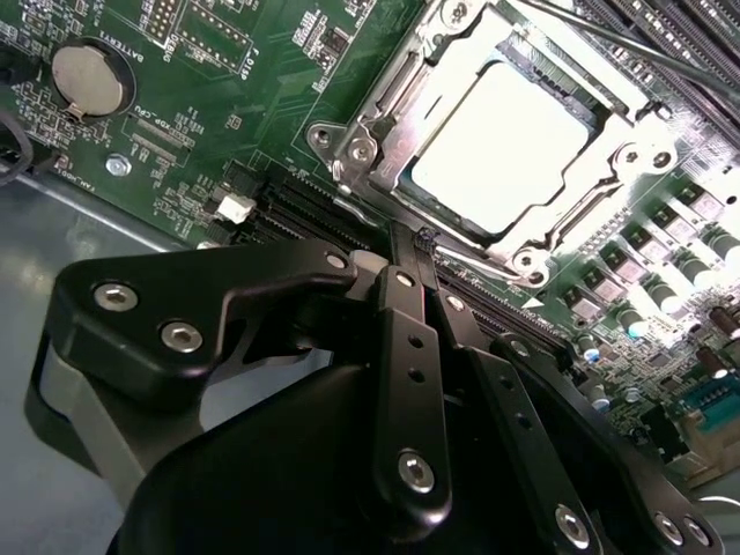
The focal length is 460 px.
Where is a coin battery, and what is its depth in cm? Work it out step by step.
Position in the image: (87, 80)
Edges: (60, 98), (123, 58)
Size in pixels = √((123 - 60)² + (98 - 58)²) = 75 px
Actual size ≈ 2.3 cm
Depth = focal length × actual size / size in pixels = 460 × 2.3 / 75 = 14.1 cm
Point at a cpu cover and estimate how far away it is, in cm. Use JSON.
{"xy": [393, 111], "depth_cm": 13.5}
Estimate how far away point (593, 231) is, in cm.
16.2
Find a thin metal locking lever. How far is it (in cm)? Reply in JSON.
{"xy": [645, 50], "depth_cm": 12.5}
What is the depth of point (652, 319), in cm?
18.3
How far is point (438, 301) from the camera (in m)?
0.123
